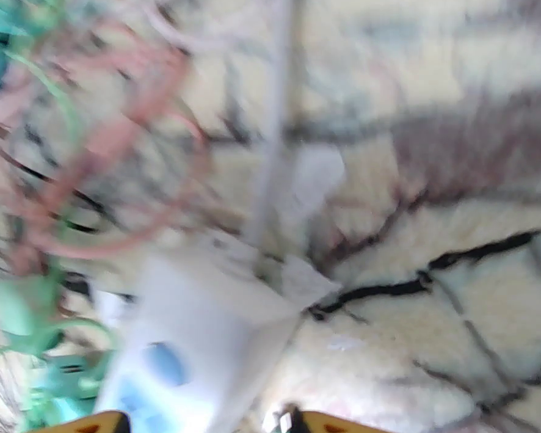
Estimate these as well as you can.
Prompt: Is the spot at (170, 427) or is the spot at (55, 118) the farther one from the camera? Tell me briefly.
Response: The more distant is the spot at (55, 118).

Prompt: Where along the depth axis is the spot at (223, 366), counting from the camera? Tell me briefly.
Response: Roughly 12.1 centimeters from the viewpoint.

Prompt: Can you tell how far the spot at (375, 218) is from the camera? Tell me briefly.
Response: Roughly 13.0 centimeters from the viewpoint.

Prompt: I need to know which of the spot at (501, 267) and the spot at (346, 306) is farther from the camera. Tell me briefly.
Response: I think the spot at (346, 306).

